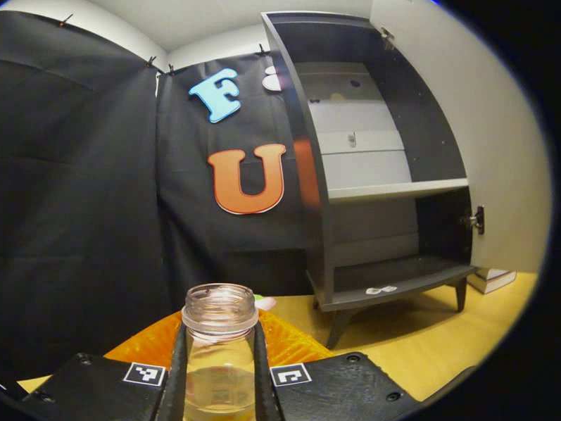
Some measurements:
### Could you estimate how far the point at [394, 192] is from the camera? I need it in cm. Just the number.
34

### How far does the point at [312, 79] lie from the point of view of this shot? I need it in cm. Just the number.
67

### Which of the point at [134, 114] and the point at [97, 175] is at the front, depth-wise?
point at [97, 175]

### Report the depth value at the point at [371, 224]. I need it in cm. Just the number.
61

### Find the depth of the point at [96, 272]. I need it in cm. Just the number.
56

